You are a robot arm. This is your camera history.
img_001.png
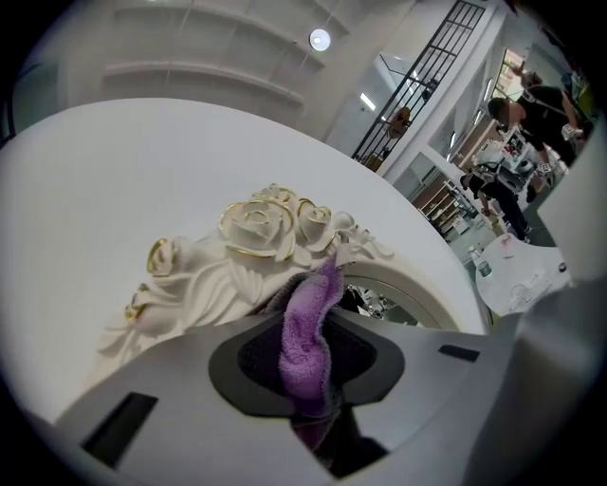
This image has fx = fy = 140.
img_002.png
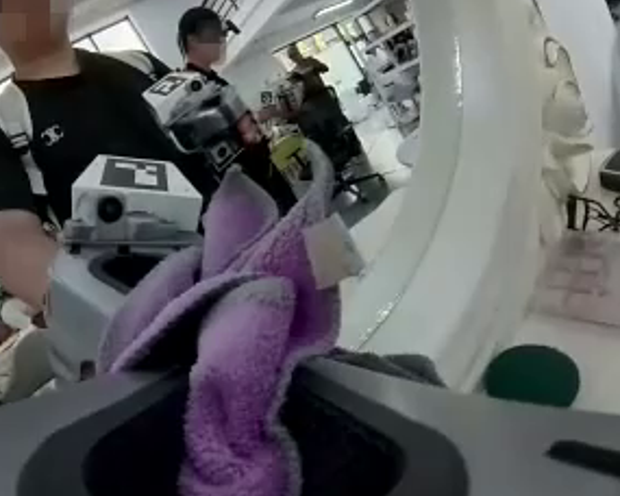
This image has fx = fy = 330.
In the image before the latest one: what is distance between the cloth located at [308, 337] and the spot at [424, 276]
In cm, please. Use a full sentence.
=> The vector from the cloth located at [308, 337] to the spot at [424, 276] has a length of 24.0 centimeters.
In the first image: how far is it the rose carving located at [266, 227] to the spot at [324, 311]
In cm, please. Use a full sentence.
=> The straight-line distance between the rose carving located at [266, 227] and the spot at [324, 311] is 6.7 centimeters.
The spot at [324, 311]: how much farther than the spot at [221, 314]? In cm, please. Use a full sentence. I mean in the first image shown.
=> The extra depth of the spot at [324, 311] over the spot at [221, 314] is 2.2 centimeters.
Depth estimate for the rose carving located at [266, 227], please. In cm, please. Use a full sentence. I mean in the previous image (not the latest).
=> The distance between the lens and the rose carving located at [266, 227] is 9.3 centimeters.
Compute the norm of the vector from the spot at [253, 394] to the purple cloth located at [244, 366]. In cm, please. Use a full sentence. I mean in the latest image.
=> The spot at [253, 394] and the purple cloth located at [244, 366] are 0.8 centimeters apart.
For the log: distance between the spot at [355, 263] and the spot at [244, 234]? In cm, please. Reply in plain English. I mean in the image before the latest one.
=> Straight-line distance, the spot at [355, 263] to the spot at [244, 234]: 12.1 centimeters.
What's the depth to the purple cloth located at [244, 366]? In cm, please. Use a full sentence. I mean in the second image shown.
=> Relative to the camera, the purple cloth located at [244, 366] sits at a depth of 8.2 centimeters.
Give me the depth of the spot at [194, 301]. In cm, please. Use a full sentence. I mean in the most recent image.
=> From the lens, the spot at [194, 301] is about 9.3 centimeters away.
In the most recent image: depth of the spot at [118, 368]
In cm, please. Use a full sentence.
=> From the lens, the spot at [118, 368] is about 8.2 centimeters away.
